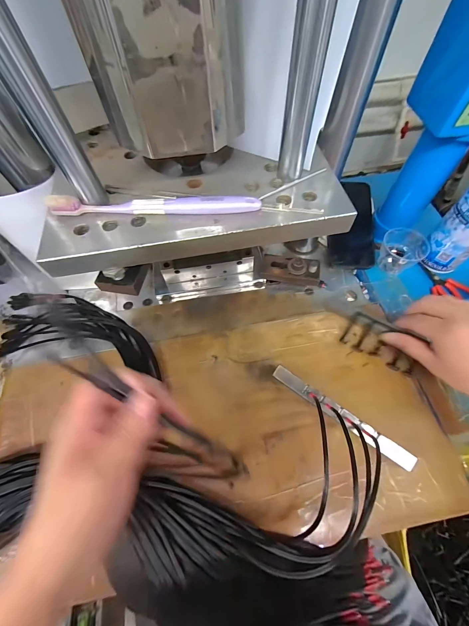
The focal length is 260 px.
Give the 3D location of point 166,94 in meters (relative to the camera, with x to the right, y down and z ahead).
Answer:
(-0.045, -0.146, 0.173)

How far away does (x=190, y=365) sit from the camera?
35.2 centimetres

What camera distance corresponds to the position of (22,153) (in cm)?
25.3

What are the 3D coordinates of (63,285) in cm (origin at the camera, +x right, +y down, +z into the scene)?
(-27.9, -4.5, 42.2)

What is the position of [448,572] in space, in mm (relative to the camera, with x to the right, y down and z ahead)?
(417, 506, 506)

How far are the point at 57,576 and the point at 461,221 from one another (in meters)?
0.546

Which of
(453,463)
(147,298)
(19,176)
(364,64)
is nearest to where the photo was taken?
(364,64)

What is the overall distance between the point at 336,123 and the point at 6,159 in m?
0.335

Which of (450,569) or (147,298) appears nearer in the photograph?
(147,298)

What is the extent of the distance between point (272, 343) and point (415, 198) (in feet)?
0.980

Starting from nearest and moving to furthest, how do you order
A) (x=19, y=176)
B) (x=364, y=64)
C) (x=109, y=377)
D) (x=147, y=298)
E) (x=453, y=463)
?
(x=109, y=377)
(x=364, y=64)
(x=19, y=176)
(x=453, y=463)
(x=147, y=298)

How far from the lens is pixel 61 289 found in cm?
42.2

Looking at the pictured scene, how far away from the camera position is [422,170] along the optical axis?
35.3 cm

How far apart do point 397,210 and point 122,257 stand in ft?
1.346

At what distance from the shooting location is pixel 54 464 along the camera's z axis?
17.9 centimetres

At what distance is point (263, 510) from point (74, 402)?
22.6cm

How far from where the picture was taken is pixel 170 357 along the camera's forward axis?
35.0 cm

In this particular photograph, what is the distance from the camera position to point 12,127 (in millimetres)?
239

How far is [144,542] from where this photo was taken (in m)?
0.252

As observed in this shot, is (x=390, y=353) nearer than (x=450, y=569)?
Yes

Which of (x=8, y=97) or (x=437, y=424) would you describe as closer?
(x=8, y=97)

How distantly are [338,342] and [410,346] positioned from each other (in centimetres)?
8.5

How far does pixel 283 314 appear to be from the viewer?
0.394m
